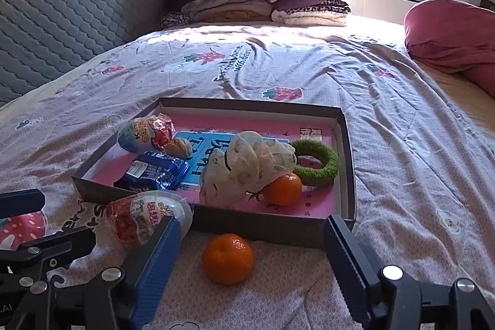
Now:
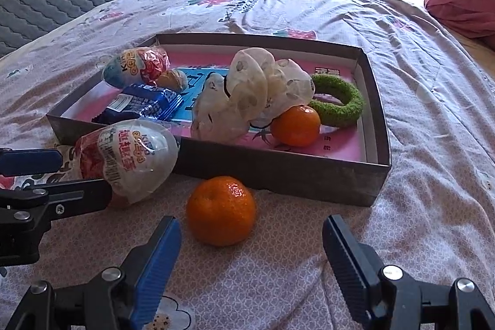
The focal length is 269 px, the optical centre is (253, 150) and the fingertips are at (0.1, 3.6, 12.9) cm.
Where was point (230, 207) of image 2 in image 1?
[234, 256]
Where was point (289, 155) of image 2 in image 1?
[277, 216]
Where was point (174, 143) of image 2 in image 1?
[189, 209]
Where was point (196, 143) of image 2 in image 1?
[206, 208]
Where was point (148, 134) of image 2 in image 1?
[170, 204]
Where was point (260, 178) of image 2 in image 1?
[255, 234]
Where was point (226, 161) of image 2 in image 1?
[228, 221]
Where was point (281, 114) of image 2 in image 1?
[270, 182]
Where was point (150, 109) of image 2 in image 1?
[164, 176]
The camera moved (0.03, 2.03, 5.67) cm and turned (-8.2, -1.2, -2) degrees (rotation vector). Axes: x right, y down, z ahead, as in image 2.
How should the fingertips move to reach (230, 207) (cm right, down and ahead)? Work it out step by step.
In image 1: (234, 256)
Lens distortion: small
Corrected for the turn = (234, 256) rotated by (8.2, 1.2, 2) degrees = (238, 213)
Shift in x = 238 - 230 = 8 px, too small to triangulate
Estimated depth ≈ 13.9 cm
Right of the camera = (x - centre x) * depth / focal length = (230 - 253) * 13.9 / 269 = -1.2 cm
Down from the camera = (y - centre y) * depth / focal length = (207 - 150) * 13.9 / 269 = 2.9 cm
Offset = (right, down, depth) - fingertips = (-1.2, 2.9, 13.9) - (0.1, 3.6, 12.9) = (-1.3, -0.7, 1.0) cm
Would the fingertips close on that exact spot? maybe
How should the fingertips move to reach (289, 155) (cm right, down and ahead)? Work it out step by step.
In image 1: (277, 216)
Lens distortion: too large to triangulate
Estimated depth ≈ 16.0 cm
Right of the camera = (x - centre x) * depth / focal length = (289 - 253) * 16.0 / 269 = 2.1 cm
Down from the camera = (y - centre y) * depth / focal length = (155 - 150) * 16.0 / 269 = 0.3 cm
Offset = (right, down, depth) - fingertips = (2.1, 0.3, 16.0) - (0.1, 3.6, 12.9) = (2.0, -3.3, 3.1) cm
Would the fingertips close on that exact spot? no
